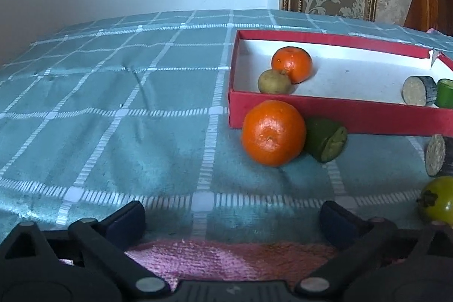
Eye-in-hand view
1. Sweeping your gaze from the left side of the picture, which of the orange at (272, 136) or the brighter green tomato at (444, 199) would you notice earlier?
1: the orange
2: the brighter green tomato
1
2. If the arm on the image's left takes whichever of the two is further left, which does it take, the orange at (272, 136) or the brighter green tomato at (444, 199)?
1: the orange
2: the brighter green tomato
1
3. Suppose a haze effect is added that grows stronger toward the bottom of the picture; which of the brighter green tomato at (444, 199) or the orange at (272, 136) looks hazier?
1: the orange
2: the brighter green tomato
2
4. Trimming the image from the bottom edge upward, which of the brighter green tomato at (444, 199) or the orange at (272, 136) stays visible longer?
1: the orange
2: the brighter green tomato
1
